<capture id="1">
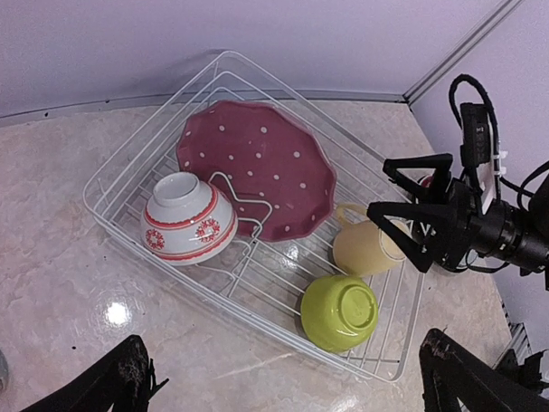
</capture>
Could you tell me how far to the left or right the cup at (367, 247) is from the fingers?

115 mm to the right

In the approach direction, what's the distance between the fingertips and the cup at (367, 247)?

About 268 mm

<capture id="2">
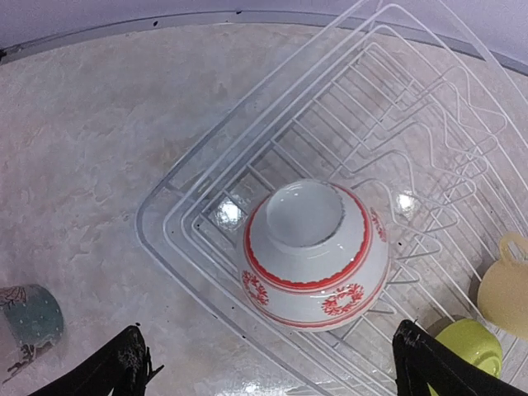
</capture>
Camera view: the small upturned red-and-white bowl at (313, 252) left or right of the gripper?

Right

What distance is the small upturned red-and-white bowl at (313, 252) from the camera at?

About 160 mm

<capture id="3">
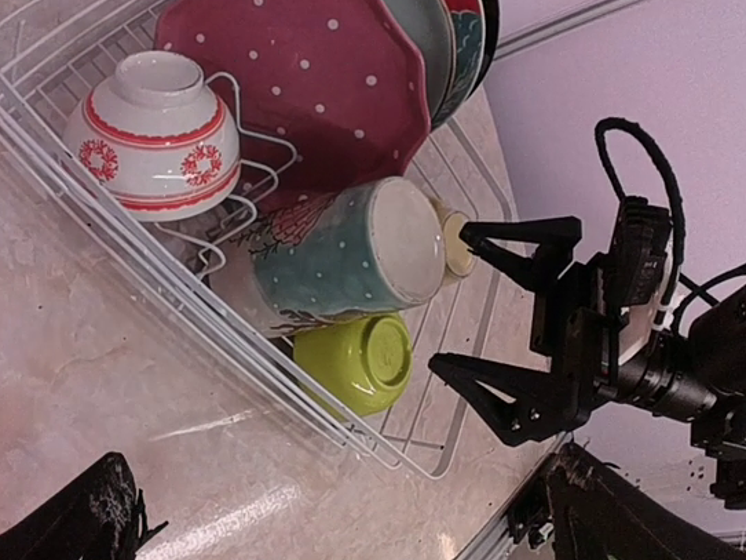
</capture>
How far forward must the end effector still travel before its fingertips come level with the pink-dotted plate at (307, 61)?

About 254 mm

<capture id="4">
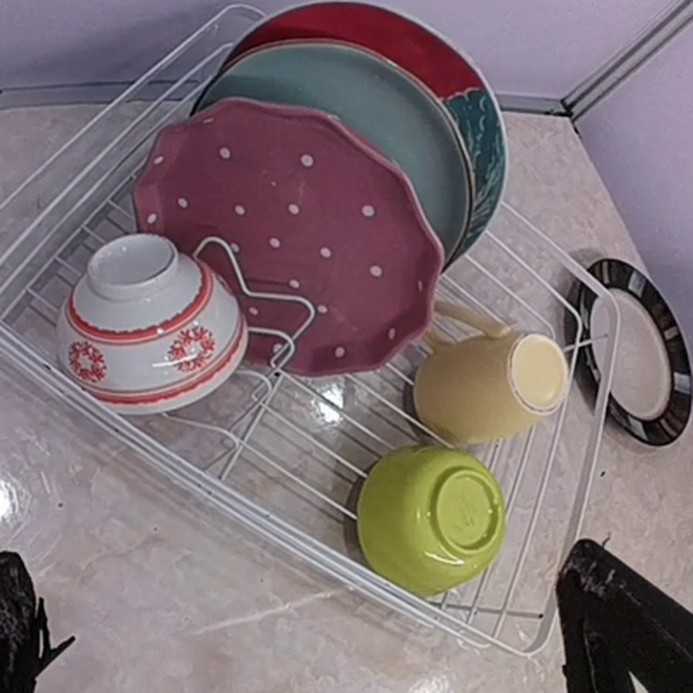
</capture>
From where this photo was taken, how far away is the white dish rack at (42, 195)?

About 428 mm

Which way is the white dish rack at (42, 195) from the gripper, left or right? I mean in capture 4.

Left

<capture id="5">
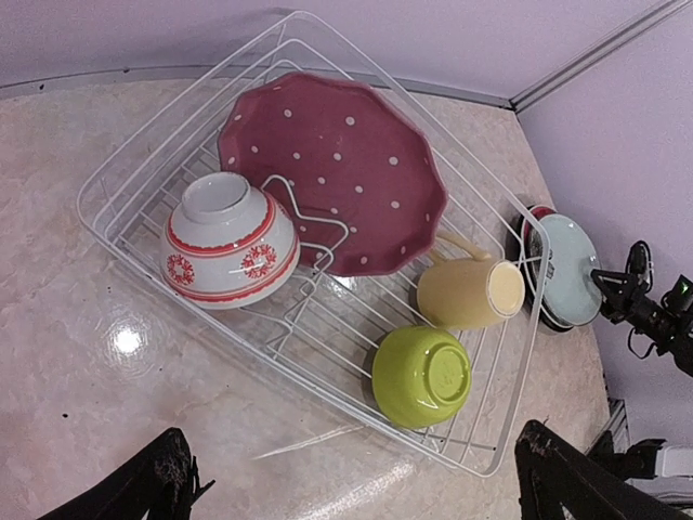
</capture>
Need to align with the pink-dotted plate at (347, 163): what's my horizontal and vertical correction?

0 mm to the left and 28 mm up

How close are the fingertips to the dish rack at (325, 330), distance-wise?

About 290 mm

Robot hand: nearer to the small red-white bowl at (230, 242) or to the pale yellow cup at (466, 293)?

The small red-white bowl

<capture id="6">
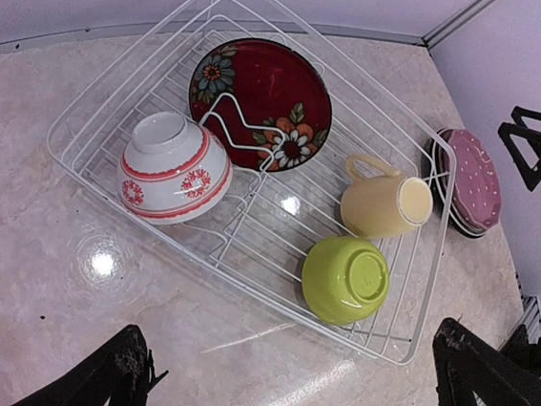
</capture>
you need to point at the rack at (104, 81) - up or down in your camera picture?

Up

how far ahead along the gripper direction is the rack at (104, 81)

About 317 mm

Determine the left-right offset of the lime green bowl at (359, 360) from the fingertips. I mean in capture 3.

19 mm to the right

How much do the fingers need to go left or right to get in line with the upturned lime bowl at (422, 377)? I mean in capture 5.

69 mm to the right

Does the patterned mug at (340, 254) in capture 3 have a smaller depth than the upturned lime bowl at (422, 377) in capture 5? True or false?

True

